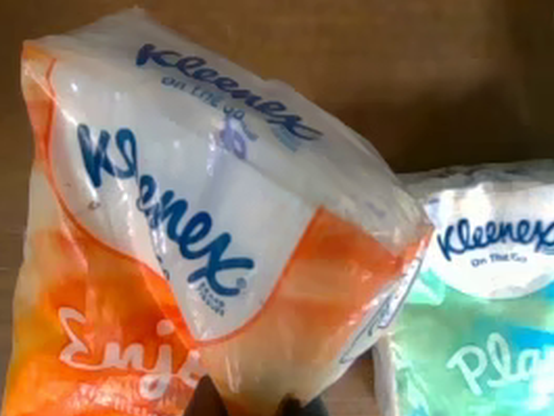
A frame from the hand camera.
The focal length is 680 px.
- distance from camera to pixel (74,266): 0.09 metres
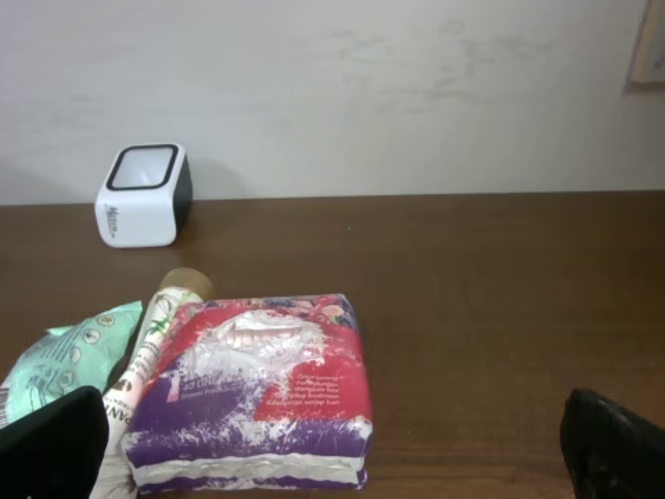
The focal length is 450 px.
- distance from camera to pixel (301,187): 0.63 metres
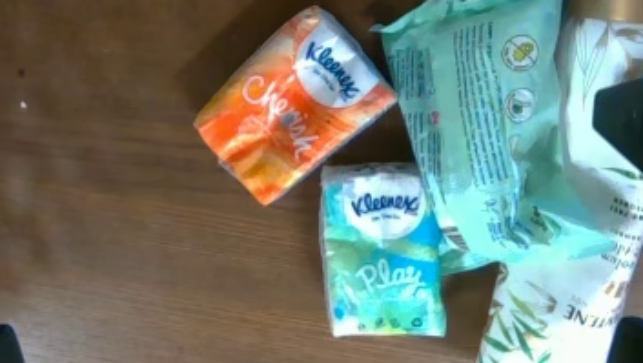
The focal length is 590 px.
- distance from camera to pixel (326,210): 0.26 metres
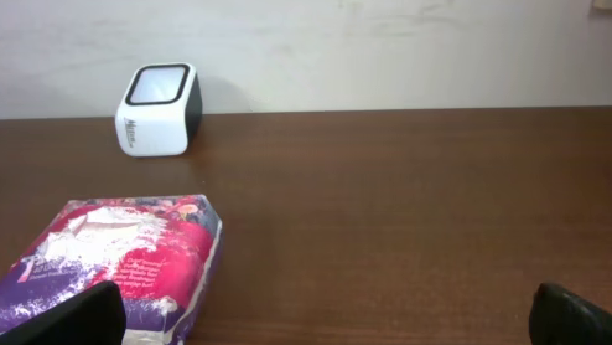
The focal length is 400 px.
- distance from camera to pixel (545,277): 0.32 metres
